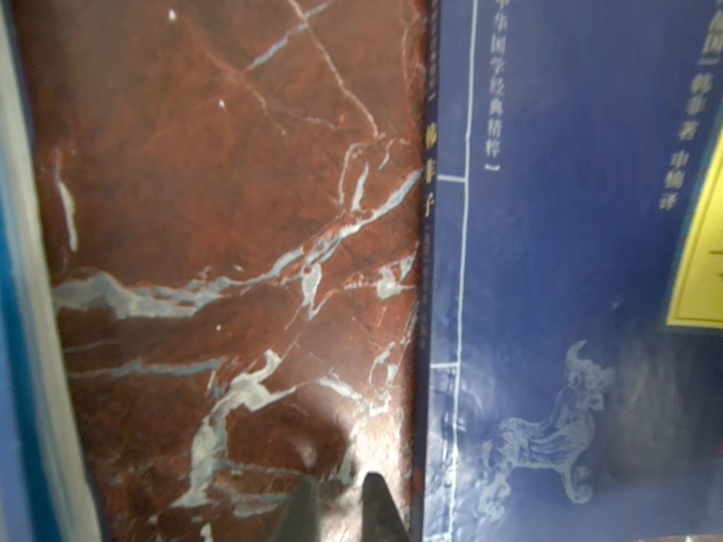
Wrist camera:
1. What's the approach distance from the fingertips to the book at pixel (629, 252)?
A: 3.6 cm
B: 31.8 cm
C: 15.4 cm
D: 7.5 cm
A
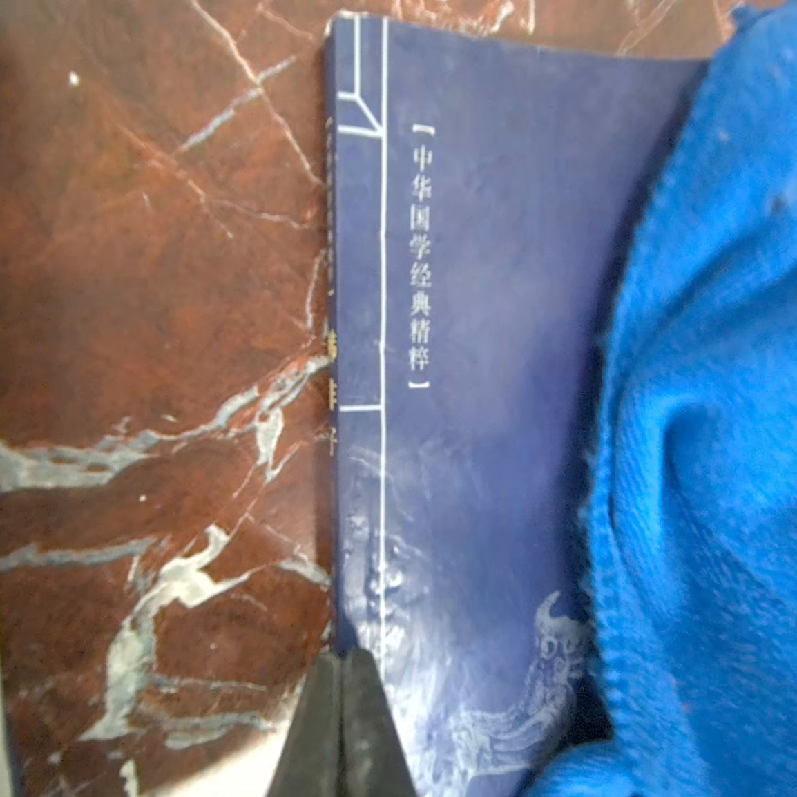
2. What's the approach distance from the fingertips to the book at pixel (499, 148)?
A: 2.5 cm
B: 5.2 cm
B
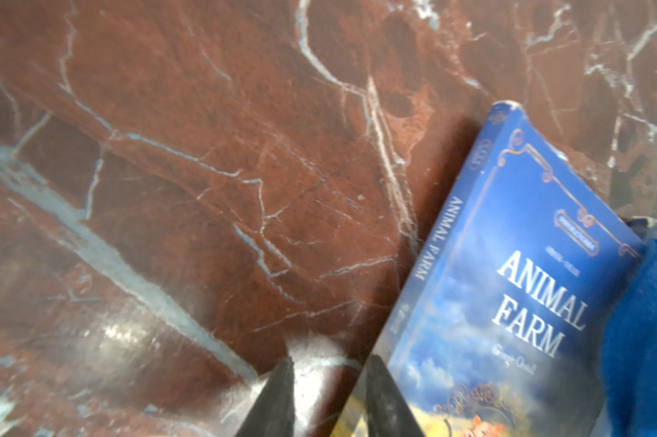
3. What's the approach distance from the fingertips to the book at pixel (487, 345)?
1.8 cm
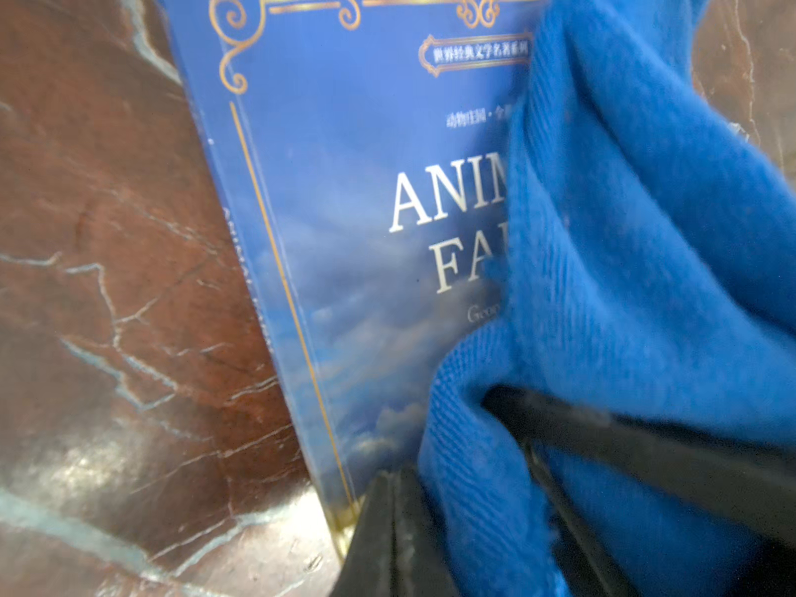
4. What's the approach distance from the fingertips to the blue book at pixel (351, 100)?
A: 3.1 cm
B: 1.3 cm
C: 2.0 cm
A
